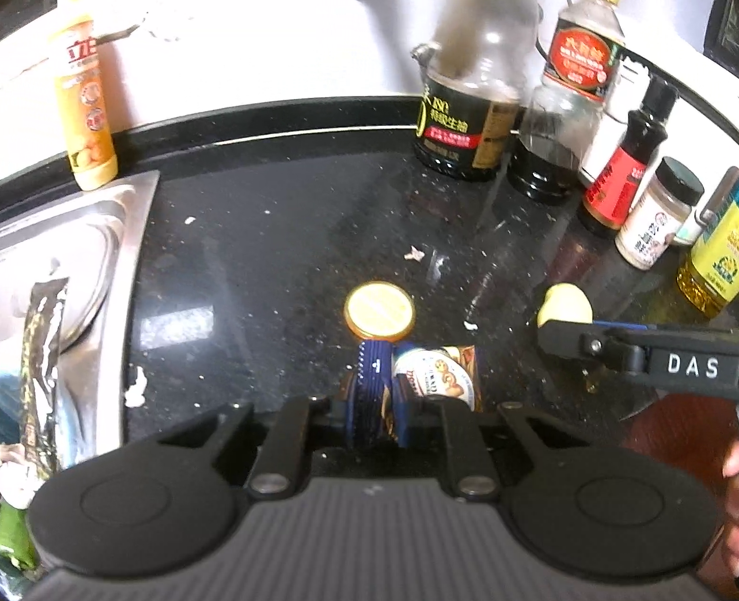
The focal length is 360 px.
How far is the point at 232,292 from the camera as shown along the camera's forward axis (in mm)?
234

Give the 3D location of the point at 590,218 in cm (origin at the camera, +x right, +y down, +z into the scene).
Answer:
(23.8, -8.8, 31.8)

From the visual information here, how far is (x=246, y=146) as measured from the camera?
357 mm

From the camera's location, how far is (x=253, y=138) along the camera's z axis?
36.9 cm

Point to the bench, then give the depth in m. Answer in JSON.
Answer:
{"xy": [273, 275], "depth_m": 0.247}

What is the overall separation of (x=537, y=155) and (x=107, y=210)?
0.45m

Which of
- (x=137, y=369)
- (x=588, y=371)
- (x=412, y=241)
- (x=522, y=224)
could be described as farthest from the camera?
(x=522, y=224)

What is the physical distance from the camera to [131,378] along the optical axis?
7.24 inches

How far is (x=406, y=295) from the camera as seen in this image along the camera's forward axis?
0.787ft

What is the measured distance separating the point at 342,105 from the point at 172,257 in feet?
0.88

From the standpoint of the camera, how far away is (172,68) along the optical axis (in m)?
0.28

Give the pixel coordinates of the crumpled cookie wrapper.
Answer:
(435, 371)

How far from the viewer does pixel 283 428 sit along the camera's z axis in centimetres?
8.1

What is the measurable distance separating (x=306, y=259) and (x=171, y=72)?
27.8 centimetres

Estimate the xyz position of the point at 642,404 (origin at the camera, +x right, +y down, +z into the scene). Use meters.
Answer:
(0.214, 0.083, 0.206)

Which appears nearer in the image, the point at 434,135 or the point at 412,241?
the point at 412,241

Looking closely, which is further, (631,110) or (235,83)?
(235,83)

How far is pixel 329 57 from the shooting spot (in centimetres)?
33.2

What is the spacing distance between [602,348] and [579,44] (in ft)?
0.91
